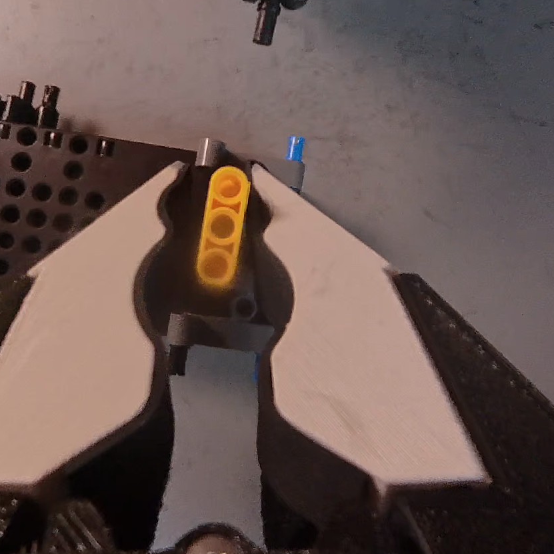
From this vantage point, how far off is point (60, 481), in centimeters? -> About 6.4 cm.
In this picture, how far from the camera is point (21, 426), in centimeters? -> Looks like 6.9 cm.
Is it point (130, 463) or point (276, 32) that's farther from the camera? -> point (276, 32)
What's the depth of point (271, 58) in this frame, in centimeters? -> That's 18.7 cm.
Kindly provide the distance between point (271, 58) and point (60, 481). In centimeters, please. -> It comes to 16.3 cm.
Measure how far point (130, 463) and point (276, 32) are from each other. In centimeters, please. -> They're about 16.4 cm apart.
